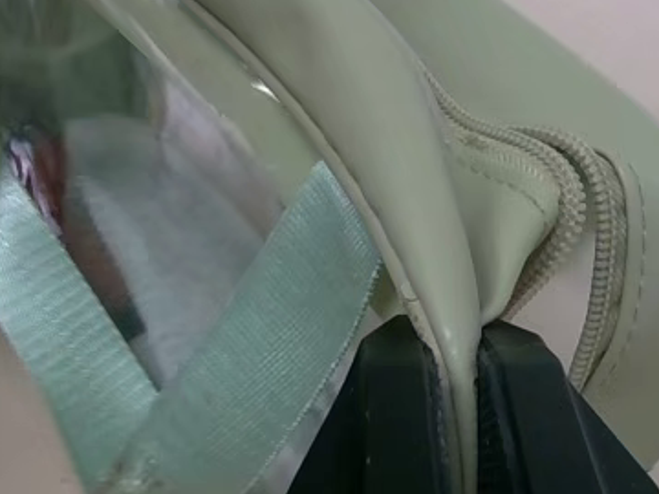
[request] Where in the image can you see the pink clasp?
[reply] No pink clasp in view, so I can't say.
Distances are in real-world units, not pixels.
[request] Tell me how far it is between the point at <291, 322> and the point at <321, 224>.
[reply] The distance is about 1.4 cm.
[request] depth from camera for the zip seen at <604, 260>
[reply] 9.8 cm.
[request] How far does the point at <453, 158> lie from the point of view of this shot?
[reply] Somewhere near 10.3 cm.
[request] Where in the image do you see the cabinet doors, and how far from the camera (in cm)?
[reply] I can't spot any cabinet doors.
